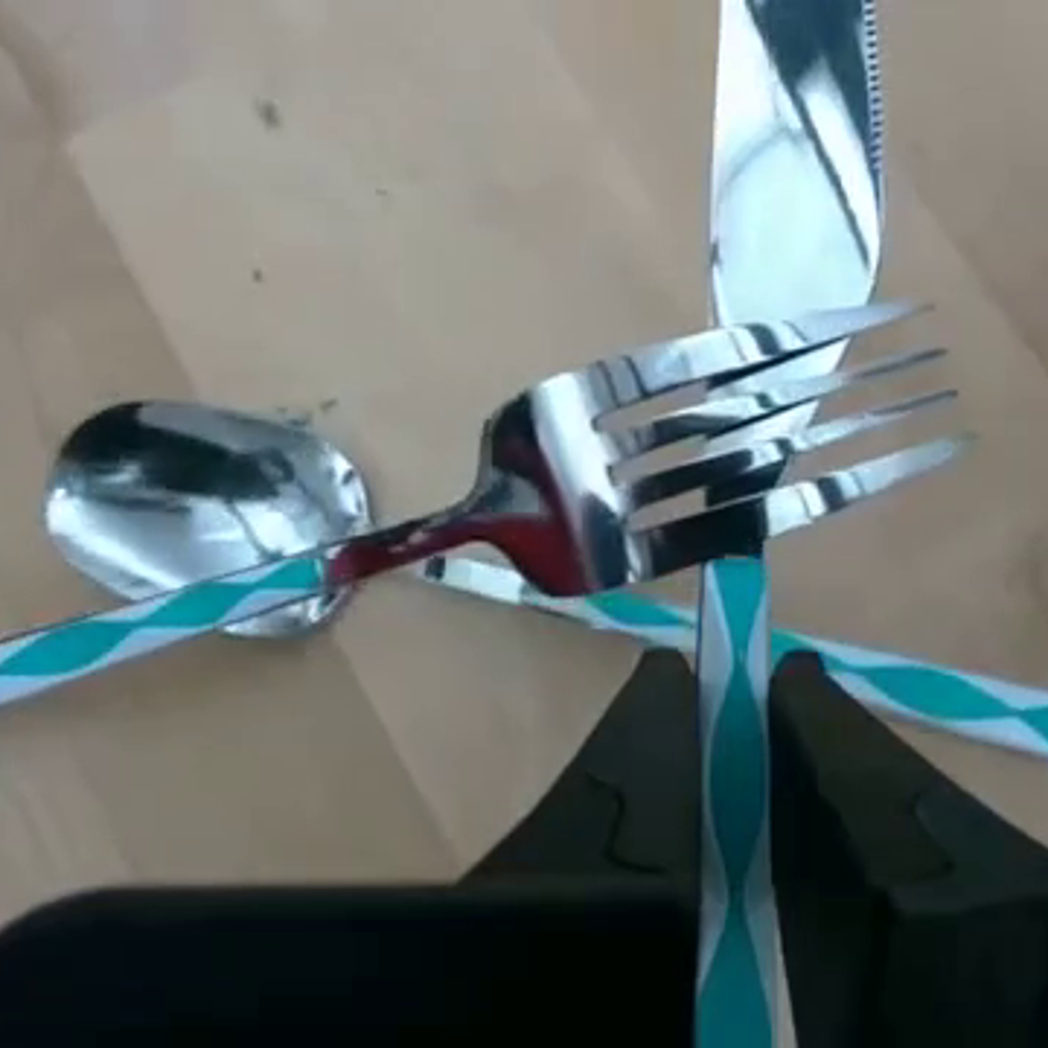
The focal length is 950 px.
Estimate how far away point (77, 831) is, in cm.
15.6
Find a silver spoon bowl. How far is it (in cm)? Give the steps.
Position in the image: (202, 490)
Edge pixels: (49, 526), (331, 442)
Size in pixels = sqrt((331 - 49)^2 + (526 - 442)^2) = 294 px
Real size ≈ 5.0 cm
Distance = focal length * real size / size in pixels = 950 * 5.0 / 294 = 16.2 cm
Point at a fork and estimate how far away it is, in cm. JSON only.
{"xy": [557, 499], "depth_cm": 9.1}
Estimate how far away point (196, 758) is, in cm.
16.0
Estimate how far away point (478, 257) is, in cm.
18.1
